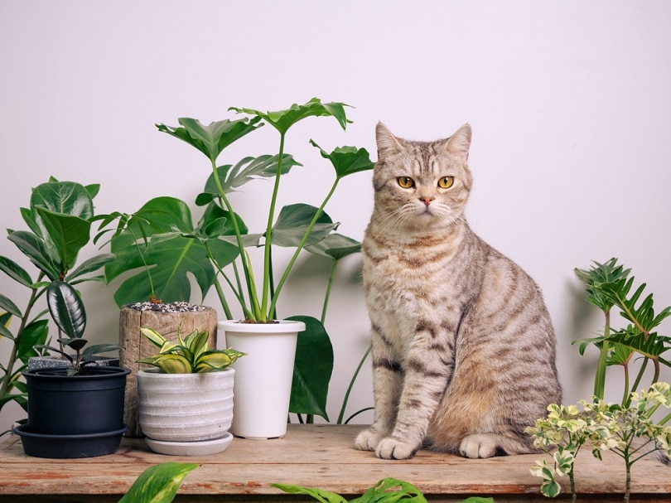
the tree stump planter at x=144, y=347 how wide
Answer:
12.3 cm
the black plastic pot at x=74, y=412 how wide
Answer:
12.9 cm
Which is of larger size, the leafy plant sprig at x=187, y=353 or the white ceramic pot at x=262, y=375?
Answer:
the white ceramic pot
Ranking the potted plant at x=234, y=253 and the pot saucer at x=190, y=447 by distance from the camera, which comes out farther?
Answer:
the potted plant
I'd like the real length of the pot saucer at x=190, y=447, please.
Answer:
9.3 cm
